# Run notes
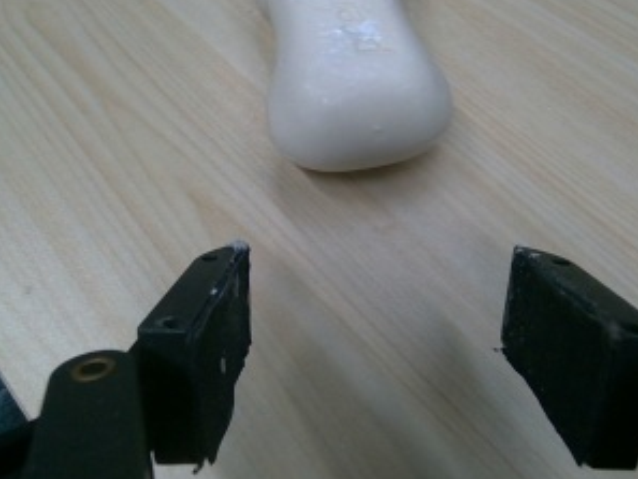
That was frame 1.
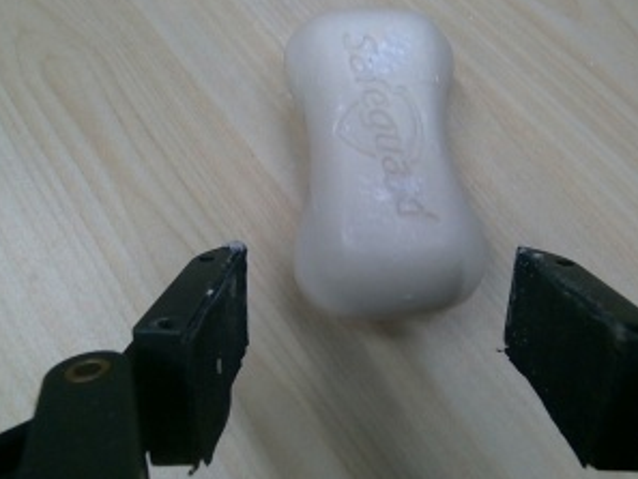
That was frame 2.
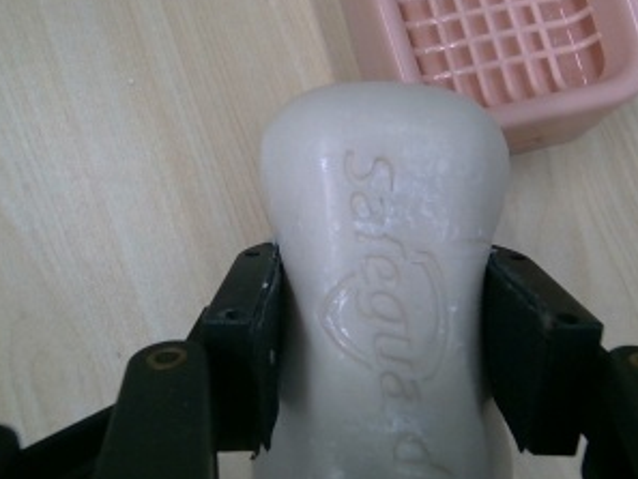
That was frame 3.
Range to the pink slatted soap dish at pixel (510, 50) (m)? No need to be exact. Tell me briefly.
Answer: Depth: 0.16 meters.
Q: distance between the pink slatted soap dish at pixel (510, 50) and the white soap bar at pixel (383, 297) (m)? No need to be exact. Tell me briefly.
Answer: roughly 0.13 meters
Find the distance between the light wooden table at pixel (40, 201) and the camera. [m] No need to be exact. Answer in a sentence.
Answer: I'd estimate 0.16 meters.
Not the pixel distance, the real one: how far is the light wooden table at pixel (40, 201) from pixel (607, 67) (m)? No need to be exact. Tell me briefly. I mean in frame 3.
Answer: Straight line: 0.19 meters.
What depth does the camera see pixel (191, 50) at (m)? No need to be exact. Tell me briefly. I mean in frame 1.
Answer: Close to 0.16 meters.
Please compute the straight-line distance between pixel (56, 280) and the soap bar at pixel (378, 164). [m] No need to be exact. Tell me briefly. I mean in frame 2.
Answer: Somewhere around 0.10 meters.
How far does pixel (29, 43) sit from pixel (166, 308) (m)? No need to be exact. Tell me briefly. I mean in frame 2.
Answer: Straight line: 0.14 meters.
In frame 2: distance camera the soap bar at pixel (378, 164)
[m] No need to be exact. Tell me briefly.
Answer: About 0.12 meters.
